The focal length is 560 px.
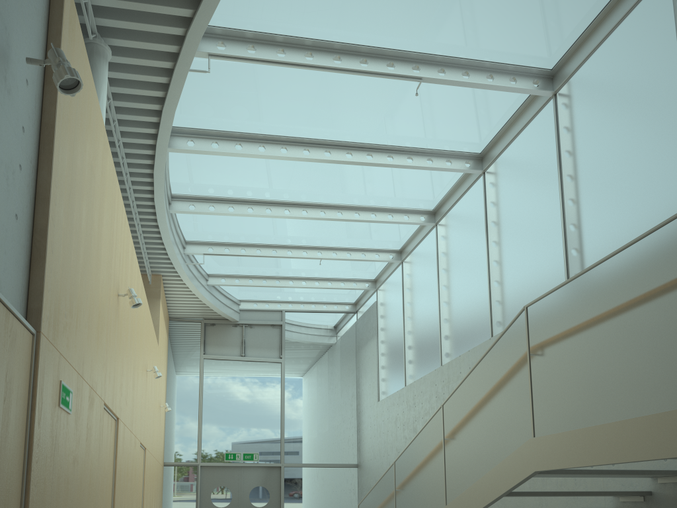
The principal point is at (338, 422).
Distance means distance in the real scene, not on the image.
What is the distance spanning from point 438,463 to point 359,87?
4491mm

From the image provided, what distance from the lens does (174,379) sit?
13.4 metres

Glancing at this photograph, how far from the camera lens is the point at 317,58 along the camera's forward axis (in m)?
5.90

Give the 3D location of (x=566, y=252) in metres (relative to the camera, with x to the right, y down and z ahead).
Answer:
(2.57, -1.91, 6.31)

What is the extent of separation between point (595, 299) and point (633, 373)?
1.93 ft

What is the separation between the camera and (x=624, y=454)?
3204 millimetres

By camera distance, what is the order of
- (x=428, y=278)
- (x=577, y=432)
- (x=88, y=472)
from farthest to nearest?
(x=428, y=278)
(x=88, y=472)
(x=577, y=432)

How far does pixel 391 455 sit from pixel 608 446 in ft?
27.7

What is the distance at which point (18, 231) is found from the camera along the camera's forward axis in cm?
264

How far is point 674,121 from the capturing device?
4904mm

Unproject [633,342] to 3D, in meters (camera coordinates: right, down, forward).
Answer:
(1.67, -0.45, 3.18)

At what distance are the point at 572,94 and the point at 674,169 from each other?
2052 millimetres

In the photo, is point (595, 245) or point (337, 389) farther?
point (337, 389)

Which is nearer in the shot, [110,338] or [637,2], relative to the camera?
[110,338]

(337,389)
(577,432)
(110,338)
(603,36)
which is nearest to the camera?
(577,432)

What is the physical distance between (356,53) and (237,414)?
8.95 metres

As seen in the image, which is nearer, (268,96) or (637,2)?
(637,2)

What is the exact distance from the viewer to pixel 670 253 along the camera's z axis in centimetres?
295

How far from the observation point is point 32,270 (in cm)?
283

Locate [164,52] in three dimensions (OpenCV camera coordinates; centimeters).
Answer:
(-164, -350, 531)

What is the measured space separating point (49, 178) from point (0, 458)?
1.52 meters

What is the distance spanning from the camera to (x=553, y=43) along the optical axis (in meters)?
6.11

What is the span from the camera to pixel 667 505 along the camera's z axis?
482cm
